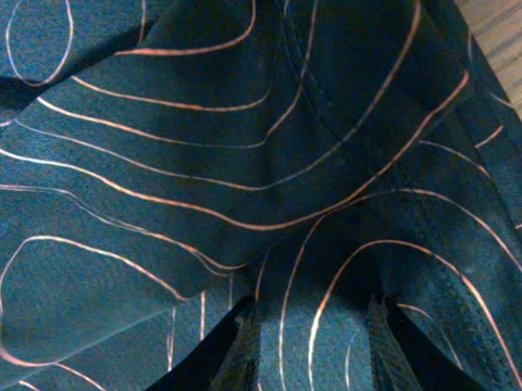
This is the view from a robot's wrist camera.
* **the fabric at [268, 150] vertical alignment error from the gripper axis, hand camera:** 4.5 centimetres up
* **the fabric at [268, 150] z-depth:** 8.7 centimetres
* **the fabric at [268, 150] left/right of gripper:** Left
